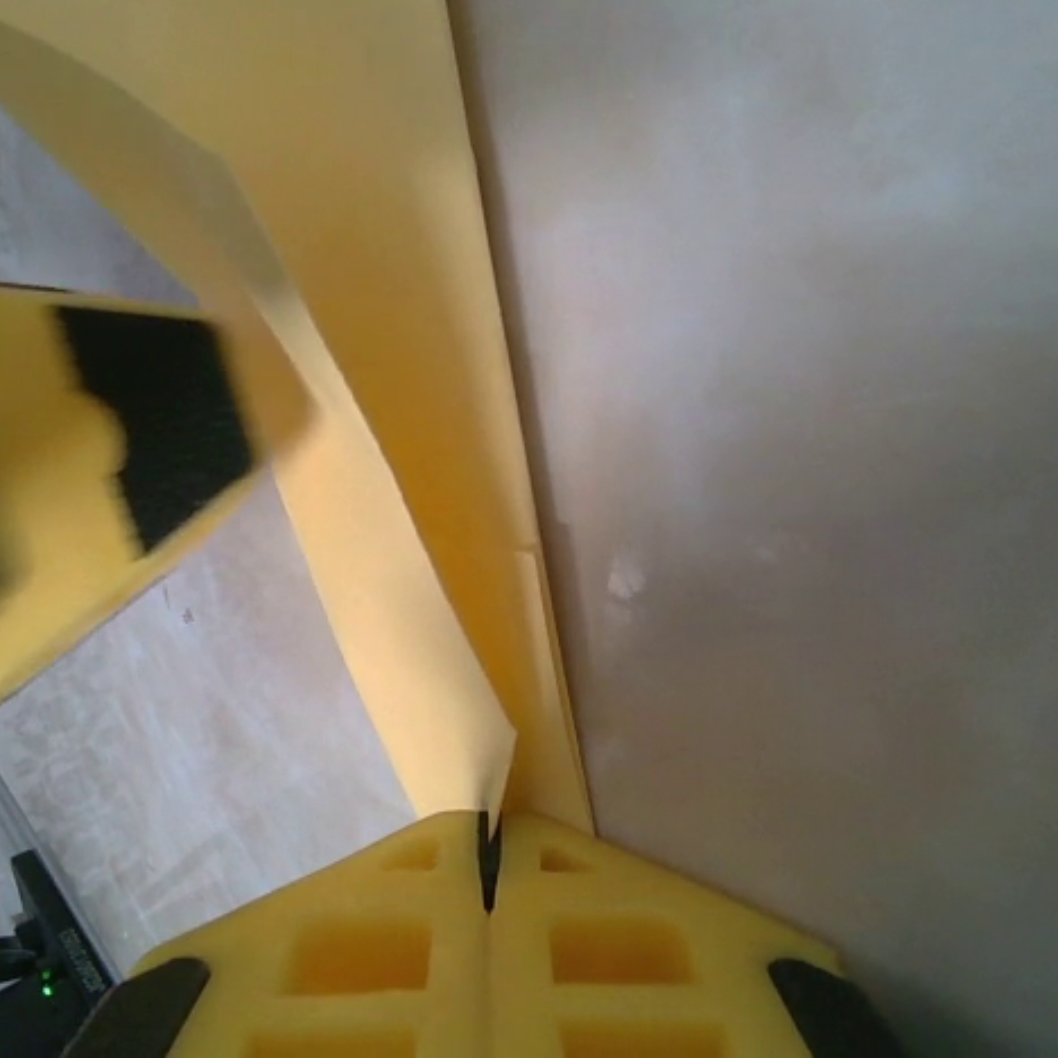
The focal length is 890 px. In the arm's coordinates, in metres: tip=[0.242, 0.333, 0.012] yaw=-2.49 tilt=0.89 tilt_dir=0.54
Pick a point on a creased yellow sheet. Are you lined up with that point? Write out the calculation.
Creased yellow sheet: at (265, 120)
Where the gripper would land if it went straight down: (520, 845)
Gap right in the image ≈ -0.020 m
Gap up in the image ≈ 0.072 m
Image right, in the arm's axes = (cos(yaw), sin(yaw)) = (cos(-2.49), sin(-2.49)) = (-0.795, -0.606)
Image up, in the arm's axes = (-sin(yaw), cos(yaw)) = (0.606, -0.795)
Move = gap right × image right + gap up × image up = -0.020 × (-0.795, -0.606) + 0.072 × (0.606, -0.795) = (0.060, -0.045) m
Target = tip + move = (0.242, 0.333) + (0.060, -0.045) = (0.302, 0.288) m
Length of the move = √(0.060² + (-0.045)²) = 0.075 m
Lined up (within 0.02 m)? 0.075 ≥ 0.02, so no
